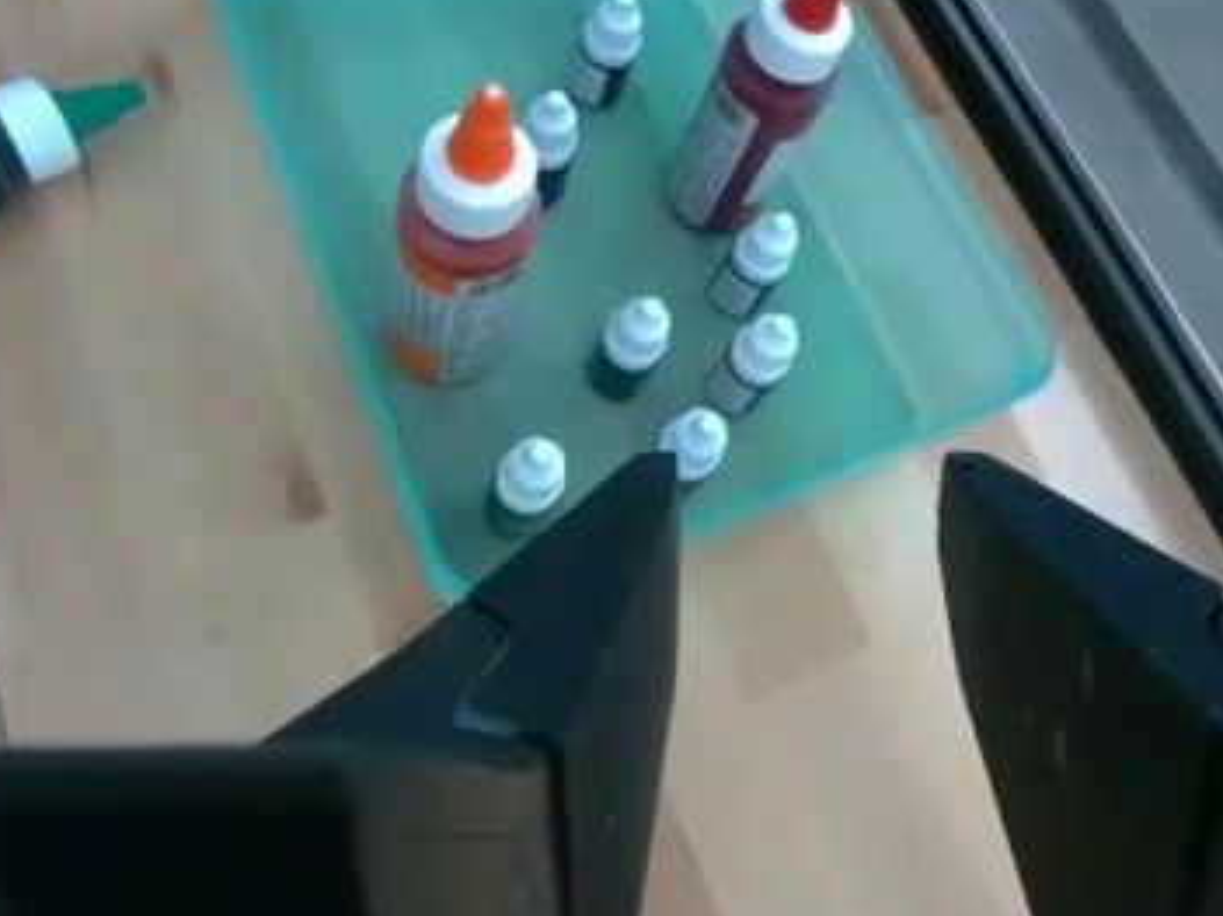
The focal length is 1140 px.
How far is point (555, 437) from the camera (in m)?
0.342
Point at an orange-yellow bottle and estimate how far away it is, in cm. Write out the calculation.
Pixel: (472, 182)
Edges: (399, 228), (535, 239)
Size in the image = sqrt((535 - 399)**2 + (239 - 228)**2) = 136 px
Real size ~ 3.2 cm
Distance = focal length * real size / size in the image = 1140 * 3.2 / 136 = 26.8 cm
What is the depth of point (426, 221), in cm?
26.8
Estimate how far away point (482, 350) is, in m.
0.328
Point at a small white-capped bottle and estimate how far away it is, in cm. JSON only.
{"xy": [757, 259], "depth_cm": 34.8}
